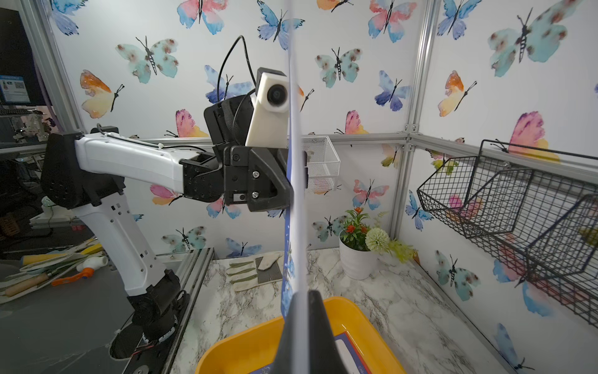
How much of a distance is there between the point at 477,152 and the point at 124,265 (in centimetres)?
79.0

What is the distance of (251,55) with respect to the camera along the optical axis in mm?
635

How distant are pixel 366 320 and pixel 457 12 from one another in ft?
2.51

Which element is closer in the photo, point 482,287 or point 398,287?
point 482,287

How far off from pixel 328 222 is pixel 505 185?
538 millimetres

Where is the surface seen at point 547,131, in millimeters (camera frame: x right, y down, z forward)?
(459, -94, 388)

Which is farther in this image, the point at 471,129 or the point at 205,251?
the point at 205,251

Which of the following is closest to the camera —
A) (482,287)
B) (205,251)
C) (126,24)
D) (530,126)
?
(530,126)

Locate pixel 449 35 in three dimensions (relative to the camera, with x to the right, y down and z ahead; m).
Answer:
(0.416, -0.392, 0.584)

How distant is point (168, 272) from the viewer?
0.47 m

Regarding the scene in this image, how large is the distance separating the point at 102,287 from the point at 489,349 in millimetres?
1037

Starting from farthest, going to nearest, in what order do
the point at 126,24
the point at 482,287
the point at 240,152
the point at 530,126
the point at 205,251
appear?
the point at 205,251 → the point at 126,24 → the point at 482,287 → the point at 530,126 → the point at 240,152

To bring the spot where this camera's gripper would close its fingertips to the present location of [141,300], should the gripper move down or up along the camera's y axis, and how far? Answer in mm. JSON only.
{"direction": "down", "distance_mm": 169}

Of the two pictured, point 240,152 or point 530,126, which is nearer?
point 240,152

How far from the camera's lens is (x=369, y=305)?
579 millimetres

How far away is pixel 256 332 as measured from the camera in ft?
1.48

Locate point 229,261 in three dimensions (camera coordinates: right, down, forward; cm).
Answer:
(-25.2, 24.9, 74.3)

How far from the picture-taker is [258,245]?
0.83m

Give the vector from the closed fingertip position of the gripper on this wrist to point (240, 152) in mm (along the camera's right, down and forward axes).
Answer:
(-61, -82, 115)

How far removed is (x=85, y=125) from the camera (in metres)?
0.60

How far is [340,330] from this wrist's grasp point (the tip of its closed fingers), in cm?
50.8

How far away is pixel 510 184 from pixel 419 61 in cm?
44.4

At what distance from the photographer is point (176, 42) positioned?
0.59 m

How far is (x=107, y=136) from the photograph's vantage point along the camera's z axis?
32.2cm

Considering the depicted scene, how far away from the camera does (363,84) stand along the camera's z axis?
69.1 centimetres

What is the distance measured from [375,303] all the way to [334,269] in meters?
0.16

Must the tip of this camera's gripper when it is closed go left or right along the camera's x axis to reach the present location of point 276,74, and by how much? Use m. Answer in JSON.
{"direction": "left", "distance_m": 0.023}
